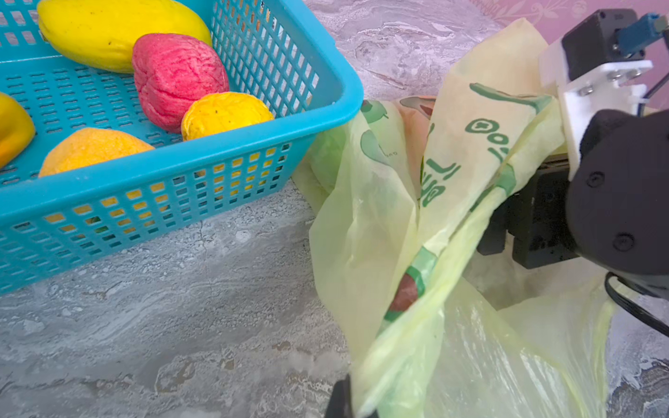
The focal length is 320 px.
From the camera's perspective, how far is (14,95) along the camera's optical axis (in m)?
0.265

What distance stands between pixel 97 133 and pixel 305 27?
5.76 inches

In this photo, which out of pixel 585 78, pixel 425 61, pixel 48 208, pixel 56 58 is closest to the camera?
pixel 48 208

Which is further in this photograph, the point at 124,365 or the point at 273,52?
the point at 273,52

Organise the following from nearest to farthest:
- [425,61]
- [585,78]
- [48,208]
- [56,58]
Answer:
[48,208], [585,78], [56,58], [425,61]

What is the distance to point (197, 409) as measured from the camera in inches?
7.30

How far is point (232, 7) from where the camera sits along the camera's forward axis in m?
0.284

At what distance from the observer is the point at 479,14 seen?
56.0 centimetres

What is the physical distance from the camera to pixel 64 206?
14.6cm

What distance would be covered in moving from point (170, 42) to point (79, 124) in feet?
0.328

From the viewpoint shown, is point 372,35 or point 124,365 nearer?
point 124,365

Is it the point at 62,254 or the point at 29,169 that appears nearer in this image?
the point at 62,254

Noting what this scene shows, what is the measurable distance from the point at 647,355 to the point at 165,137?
457mm

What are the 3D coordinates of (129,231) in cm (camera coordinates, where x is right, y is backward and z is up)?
(-12.6, -20.3, -1.3)

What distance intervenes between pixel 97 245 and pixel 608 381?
1.271ft

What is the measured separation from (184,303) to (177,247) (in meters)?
0.040

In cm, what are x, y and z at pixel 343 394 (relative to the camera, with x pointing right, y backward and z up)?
(0.3, -8.4, -4.6)

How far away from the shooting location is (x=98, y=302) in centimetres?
20.5

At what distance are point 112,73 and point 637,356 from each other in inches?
20.64

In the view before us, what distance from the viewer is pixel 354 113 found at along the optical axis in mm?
201

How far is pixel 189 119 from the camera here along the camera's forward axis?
220 mm

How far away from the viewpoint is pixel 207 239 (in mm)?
240

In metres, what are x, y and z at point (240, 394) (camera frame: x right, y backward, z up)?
(-0.056, -0.193, -0.104)
